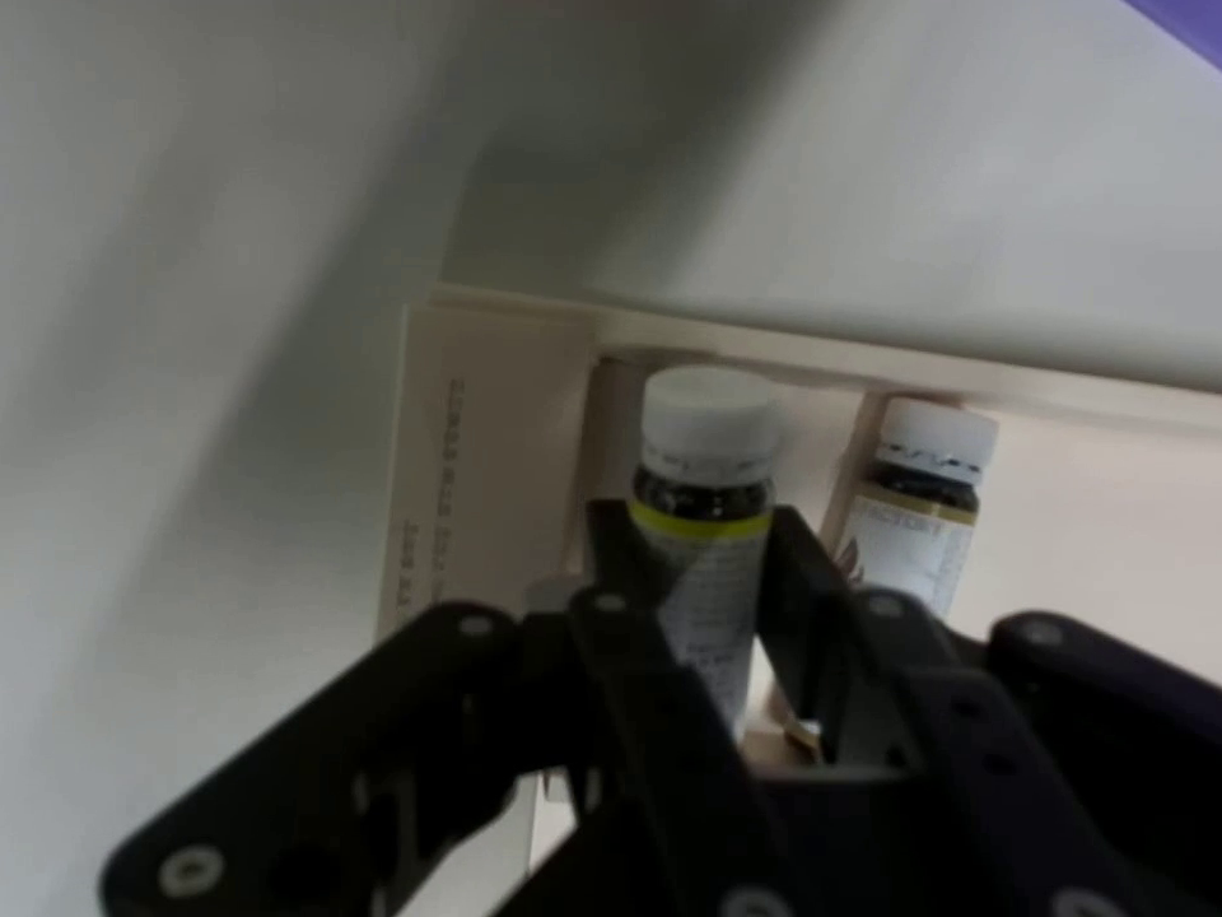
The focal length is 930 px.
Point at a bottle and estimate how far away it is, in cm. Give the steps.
Position in the image: (710, 561)
Opposite edges: (648, 540), (763, 556)
Size in pixels = √((763 − 648)² + (556 − 540)²) = 116 px
Physical size ≈ 1.9 cm
Distance from the camera = focal length × physical size ÷ size in pixels = 930 × 1.9 ÷ 116 = 15.2 cm
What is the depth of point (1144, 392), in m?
0.21
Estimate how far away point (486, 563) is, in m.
0.18
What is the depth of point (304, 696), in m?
0.21
